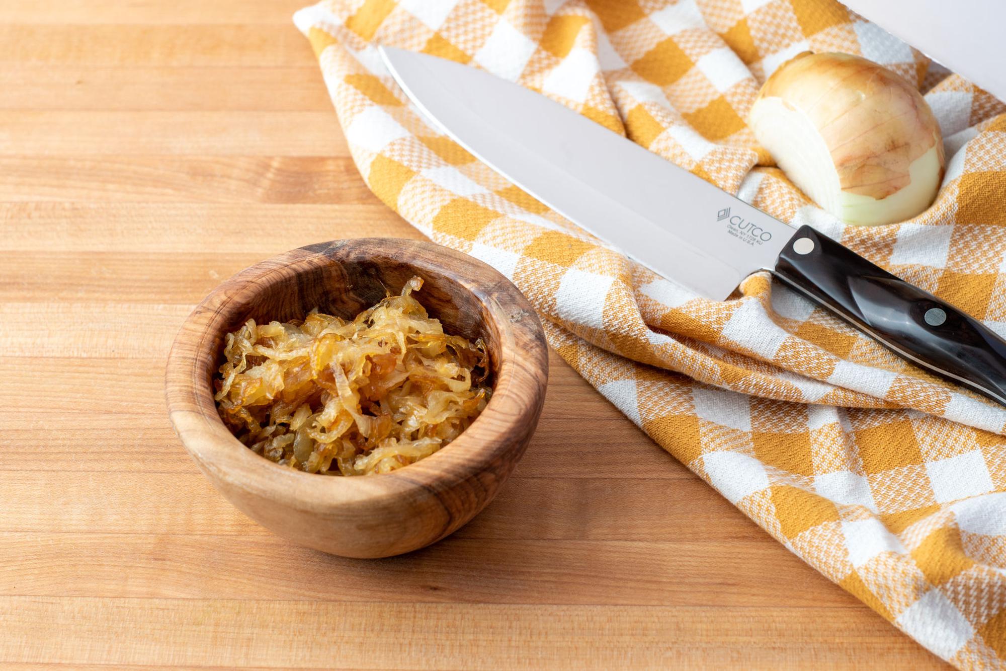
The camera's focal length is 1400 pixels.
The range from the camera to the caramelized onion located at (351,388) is 51.0 cm.
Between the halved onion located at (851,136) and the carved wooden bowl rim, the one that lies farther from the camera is the halved onion.
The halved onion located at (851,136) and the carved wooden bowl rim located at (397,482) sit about 27.5 cm from each other.
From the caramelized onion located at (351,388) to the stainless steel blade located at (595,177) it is 18.0 cm.
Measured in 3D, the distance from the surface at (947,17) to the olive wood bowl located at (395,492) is 34.5 cm.
